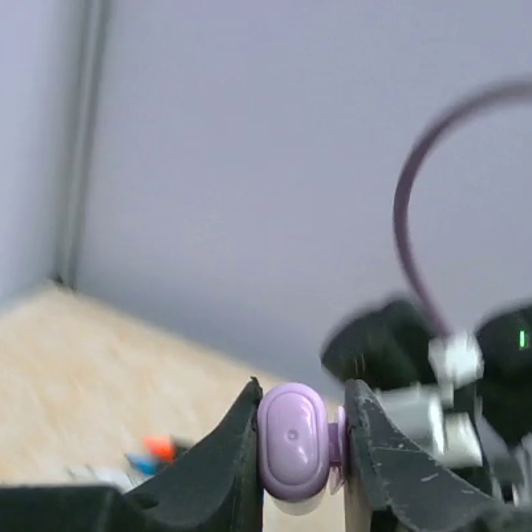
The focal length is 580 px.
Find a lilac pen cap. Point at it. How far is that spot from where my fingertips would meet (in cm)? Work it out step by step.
Where the fingertips would meet: at (309, 393), depth ≈ 14.9 cm
Lilac pen cap: at (292, 442), depth ≈ 11.2 cm
Ahead = object depth − fingertip depth = 11.2 − 14.9 = -3.7 cm
Right of the fingertips ≈ -0.3 cm
Down from the fingertips ≈ 0.5 cm
Distance = √(ahead² + right² + down²) = √((-3.7)² + (-0.3)² + 0.5²) = 3.7 cm
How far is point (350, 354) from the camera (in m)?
0.347
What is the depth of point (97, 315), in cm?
79.8
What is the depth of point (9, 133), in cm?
68.6
